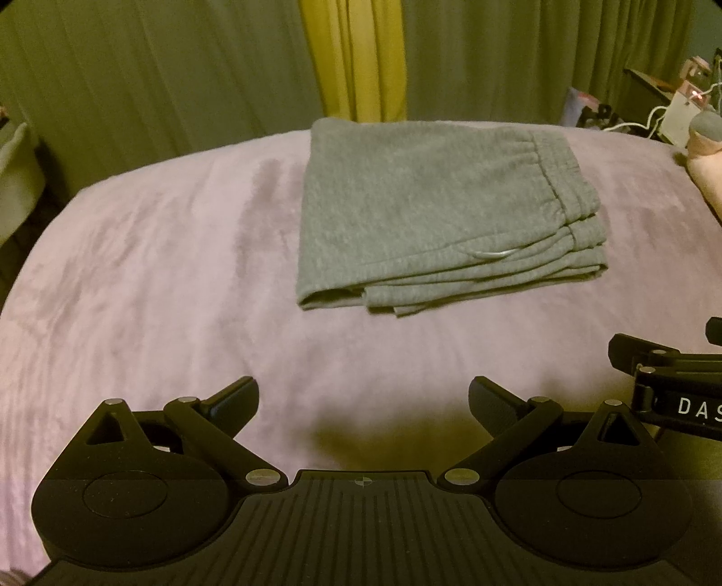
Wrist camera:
Q: Between the purple blanket at pixel (158, 280) and pixel (198, 70), which is further from where the shot was taken?
(A) pixel (198, 70) (B) the purple blanket at pixel (158, 280)
A: (A) pixel (198, 70)
Q: Does the camera see pixel (423, 394) at a greater distance than pixel (382, 312)?
(A) No (B) Yes
A: (A) No
Q: Where along the depth axis is the grey pants at pixel (433, 217), counting from the camera?
(A) 226.8 cm (B) 59.6 cm (C) 116.3 cm (D) 30.6 cm
A: (D) 30.6 cm
Q: Looking at this photo, what's the depth of pixel (94, 352)?
(A) 31.9 cm (B) 20.7 cm
A: (A) 31.9 cm
Q: In this picture, how far from the camera is pixel (351, 382)?
(A) 28.4 cm (B) 6.9 cm (C) 13.9 cm
A: (A) 28.4 cm
Q: Estimate how far pixel (94, 352) lies from the purple blanket at pixel (158, 280) in the physical scene.
(A) 113.7 cm (B) 26.4 cm (C) 54.8 cm (D) 12.7 cm
A: (D) 12.7 cm
